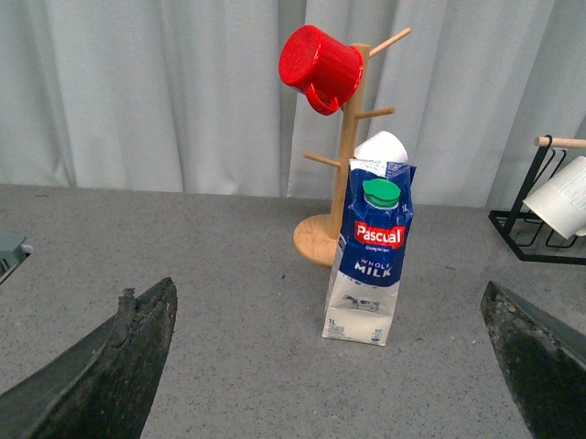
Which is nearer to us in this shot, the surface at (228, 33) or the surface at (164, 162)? The surface at (228, 33).
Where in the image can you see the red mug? (321, 63)
